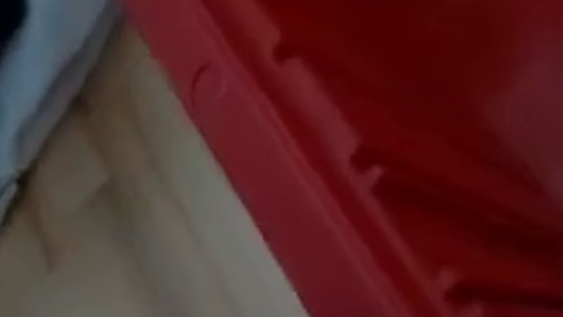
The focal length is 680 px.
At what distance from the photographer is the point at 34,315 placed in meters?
0.414

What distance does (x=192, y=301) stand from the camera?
1.181ft

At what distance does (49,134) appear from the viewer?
44.1cm

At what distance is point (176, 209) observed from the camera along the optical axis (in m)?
0.386

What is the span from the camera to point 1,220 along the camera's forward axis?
1.451 ft

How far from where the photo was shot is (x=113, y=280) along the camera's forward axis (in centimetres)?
39.2

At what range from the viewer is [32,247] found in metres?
0.433
